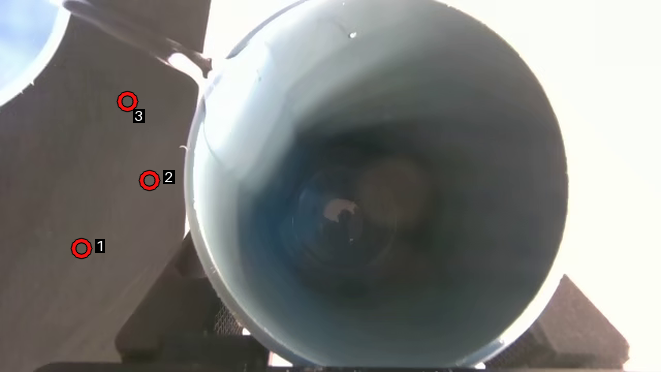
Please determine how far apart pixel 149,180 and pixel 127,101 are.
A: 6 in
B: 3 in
B

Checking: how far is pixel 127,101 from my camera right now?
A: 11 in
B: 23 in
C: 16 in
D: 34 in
A

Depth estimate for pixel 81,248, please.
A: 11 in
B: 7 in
A

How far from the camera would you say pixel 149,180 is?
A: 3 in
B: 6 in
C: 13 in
C

